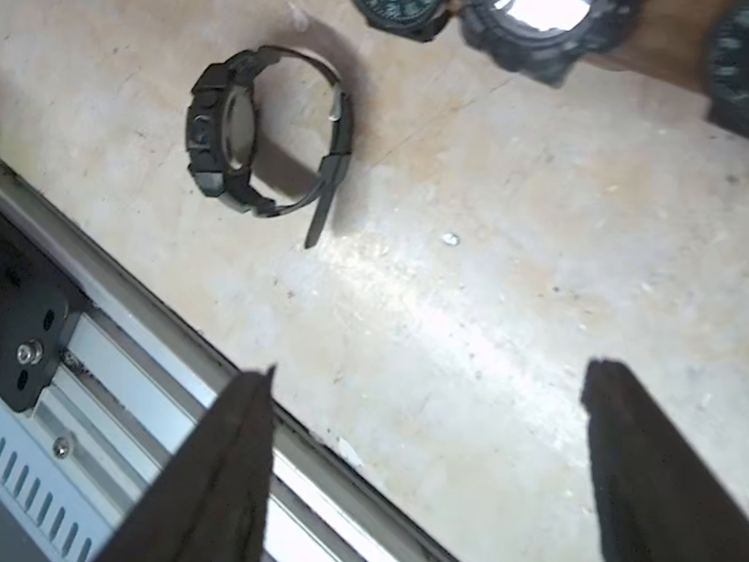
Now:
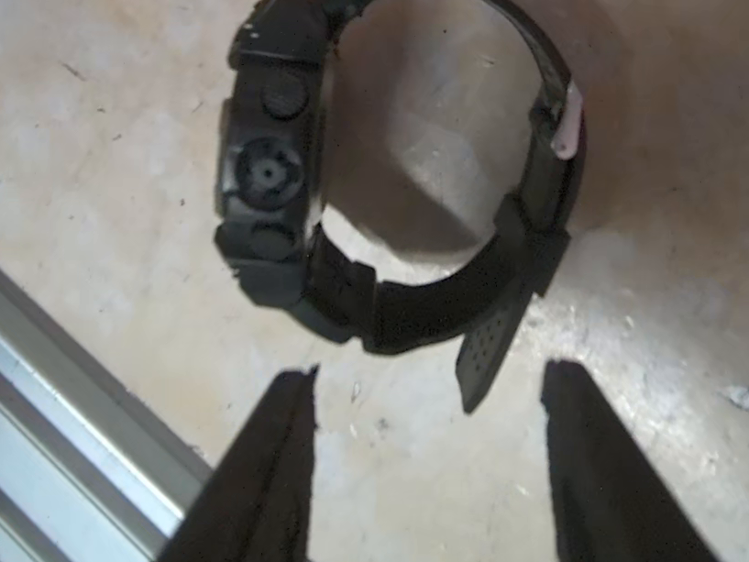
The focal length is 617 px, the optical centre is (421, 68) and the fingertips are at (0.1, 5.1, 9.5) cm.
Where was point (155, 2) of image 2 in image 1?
[177, 92]
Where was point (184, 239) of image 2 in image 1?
[192, 213]
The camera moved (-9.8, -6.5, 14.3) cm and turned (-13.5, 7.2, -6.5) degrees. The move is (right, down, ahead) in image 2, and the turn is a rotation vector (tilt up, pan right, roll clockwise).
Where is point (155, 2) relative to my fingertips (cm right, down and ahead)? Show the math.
In image 1: (177, 92)
Lens distortion: small, but non-square pixels can throw off triangulation
Depth by eye ~ 16.4 cm
Right of the camera ~ -7.1 cm
Down from the camera ~ -1.6 cm
Offset = (right, down, depth) - fingertips = (-7.1, -1.6, 16.4) - (0.1, 5.1, 9.5) = (-7.2, -6.7, 6.9) cm
Between the fingers? no
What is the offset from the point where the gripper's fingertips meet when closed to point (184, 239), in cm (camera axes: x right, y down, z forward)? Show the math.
In image 1: (192, 213)
Lens distortion: small
Without the rotation = (192, 213) rotated by (13.5, -7.2, 6.5) degrees = (98, 37)
Parallax in y = 37 - 239 = -202 px
Pixels from centre = 37 - 68 = -31 px
Depth = (focal length * move down - pixels from centre * move ahead) / parallax = (617 * (-6.5) - (-31) * 14.3) / (-202) = (-4010.5 - (-443.3)) / (-202) = -3567.2 / (-202) = 17.7 cm
Right of the camera ~ -6.8 cm
Down from the camera ~ 4.6 cm
Offset = (right, down, depth) - fingertips = (-6.8, 4.6, 17.7) - (0.1, 5.1, 9.5) = (-6.9, -0.5, 8.2) cm
Between the fingers? no
